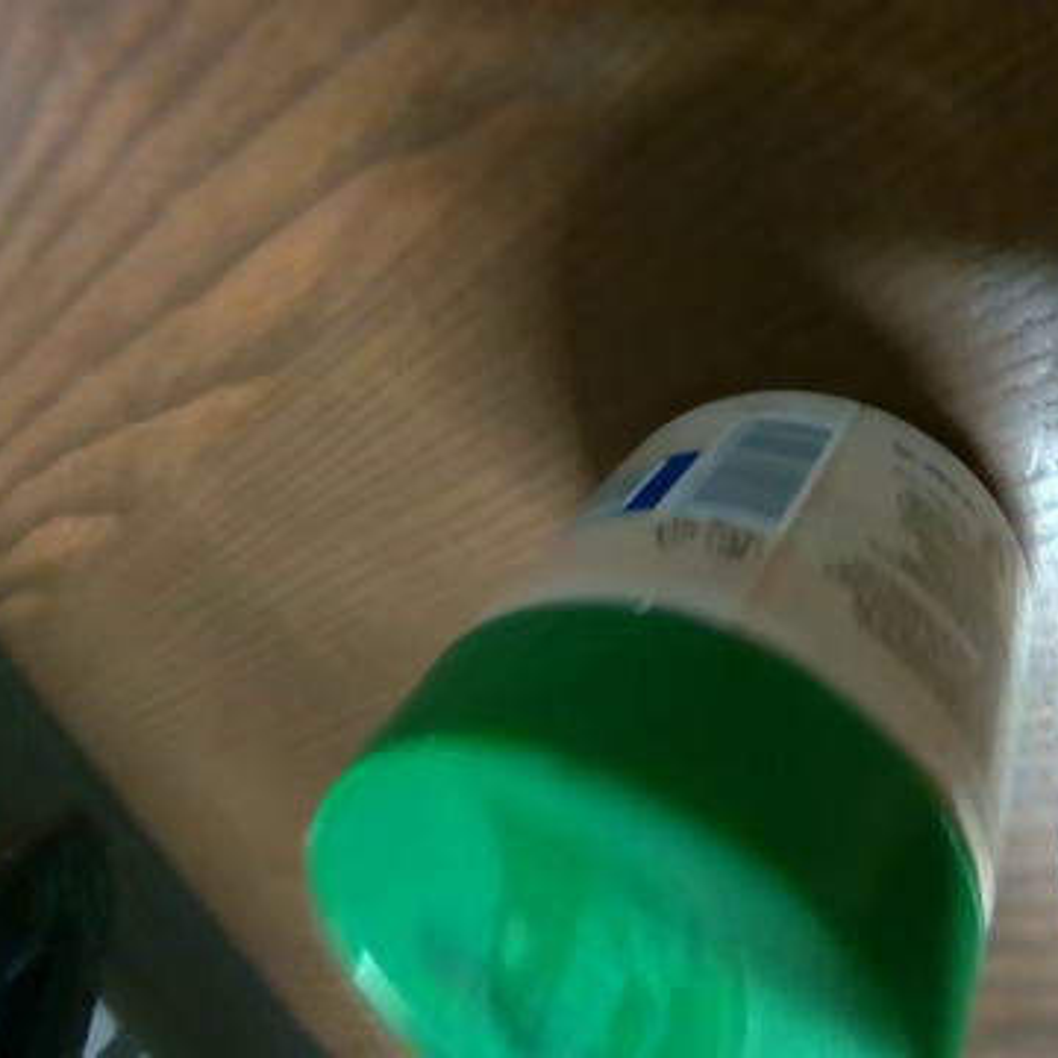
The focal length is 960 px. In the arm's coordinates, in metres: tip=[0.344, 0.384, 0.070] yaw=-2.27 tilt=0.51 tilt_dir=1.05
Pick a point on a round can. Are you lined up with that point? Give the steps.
Round can: pixel (650, 839)
Spot straight below the gripper: (564, 874)
Gap right in the image ~ 0.012 m
Gap up in the image ~ 0.019 m
Image right, in the arm's axes = (cos(yaw), sin(yaw)) = (cos(-2.27), sin(-2.27)) = (-0.644, -0.765)
Image up, in the arm's axes = (-sin(yaw), cos(yaw)) = (0.765, -0.644)
Move = gap right * image right + gap up * image up = 0.012 * (-0.644, -0.765) + 0.019 * (0.765, -0.644) = (0.007, -0.021) m
Target = tip + move = (0.344, 0.384) + (0.007, -0.021) = (0.351, 0.363) m
Length of the move = sqrt(0.007**2 + (-0.021)**2) = 0.022 m
Lined up (within 0.02 m)? 0.022 >= 0.02, so no
